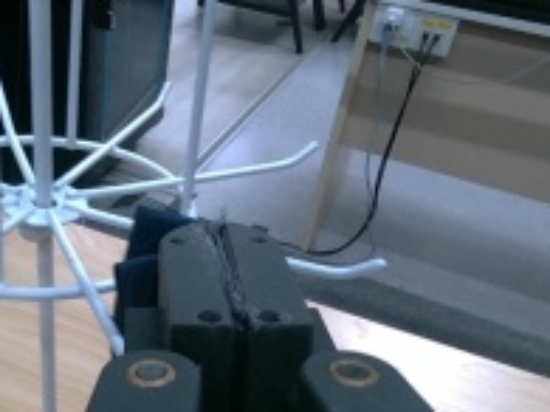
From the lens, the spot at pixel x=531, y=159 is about 1.46 m away.
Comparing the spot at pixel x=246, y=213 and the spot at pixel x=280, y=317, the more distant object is the spot at pixel x=246, y=213.
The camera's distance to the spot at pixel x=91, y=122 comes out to 1.55 m.
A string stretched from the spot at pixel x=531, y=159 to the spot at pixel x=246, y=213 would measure 0.75 m.
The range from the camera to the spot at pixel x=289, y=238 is 1.76 m.
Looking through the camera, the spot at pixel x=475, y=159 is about 1.49 m away.
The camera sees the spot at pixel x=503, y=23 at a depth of 1.33 m.
